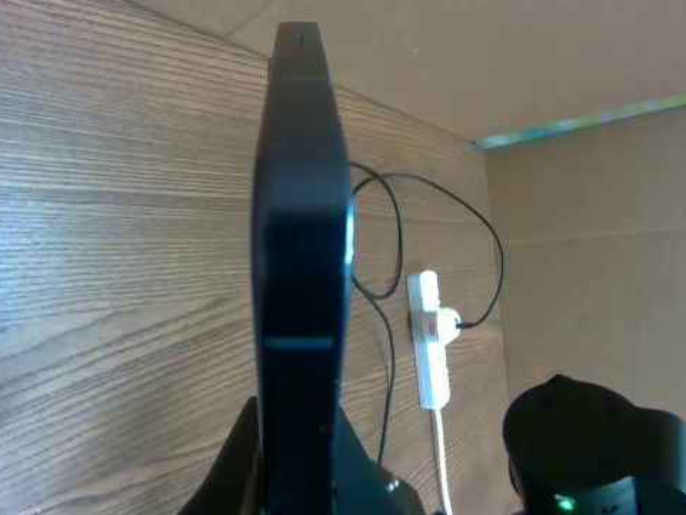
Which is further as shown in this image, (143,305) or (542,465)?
(143,305)

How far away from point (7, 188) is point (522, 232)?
0.932 metres

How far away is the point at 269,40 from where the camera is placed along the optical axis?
1.541 feet

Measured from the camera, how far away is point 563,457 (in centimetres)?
20.3

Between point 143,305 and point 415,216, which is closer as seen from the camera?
point 143,305

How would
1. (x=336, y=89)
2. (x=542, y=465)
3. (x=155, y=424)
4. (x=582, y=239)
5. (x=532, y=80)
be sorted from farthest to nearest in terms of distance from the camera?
(x=582, y=239) > (x=532, y=80) > (x=336, y=89) > (x=155, y=424) > (x=542, y=465)

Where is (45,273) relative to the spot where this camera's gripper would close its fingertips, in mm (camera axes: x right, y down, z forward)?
(-196, -23, 208)

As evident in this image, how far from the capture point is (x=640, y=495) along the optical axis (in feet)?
0.641

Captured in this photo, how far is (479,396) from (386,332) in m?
0.351

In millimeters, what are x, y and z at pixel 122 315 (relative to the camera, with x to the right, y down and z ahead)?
(-171, 45, 346)

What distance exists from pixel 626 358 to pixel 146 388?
0.876 metres

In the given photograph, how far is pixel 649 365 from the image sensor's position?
2.893ft

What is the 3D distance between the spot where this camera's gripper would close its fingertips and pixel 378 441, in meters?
0.559

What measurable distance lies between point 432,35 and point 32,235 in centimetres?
43.7

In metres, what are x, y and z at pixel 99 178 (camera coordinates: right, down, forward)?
(-0.187, -0.061, 0.341)

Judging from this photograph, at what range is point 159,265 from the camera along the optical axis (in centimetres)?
37.6

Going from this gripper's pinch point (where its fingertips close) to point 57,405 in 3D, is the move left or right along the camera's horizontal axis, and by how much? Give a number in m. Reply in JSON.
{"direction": "left", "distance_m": 0.187}

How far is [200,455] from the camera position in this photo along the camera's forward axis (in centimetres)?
39.2

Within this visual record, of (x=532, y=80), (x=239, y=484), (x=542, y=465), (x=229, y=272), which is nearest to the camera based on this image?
(x=239, y=484)

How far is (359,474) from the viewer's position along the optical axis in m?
0.065

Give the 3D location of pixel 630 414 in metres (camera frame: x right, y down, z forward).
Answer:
(0.123, 0.067, 0.209)

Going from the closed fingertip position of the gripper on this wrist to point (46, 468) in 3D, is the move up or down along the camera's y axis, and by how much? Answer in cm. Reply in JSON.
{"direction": "down", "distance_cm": 10.7}

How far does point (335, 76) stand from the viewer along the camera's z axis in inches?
22.91

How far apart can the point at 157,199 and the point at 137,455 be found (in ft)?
0.673

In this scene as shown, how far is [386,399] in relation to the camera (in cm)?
63.7

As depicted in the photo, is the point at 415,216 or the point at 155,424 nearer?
the point at 155,424

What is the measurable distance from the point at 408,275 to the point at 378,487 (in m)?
0.663
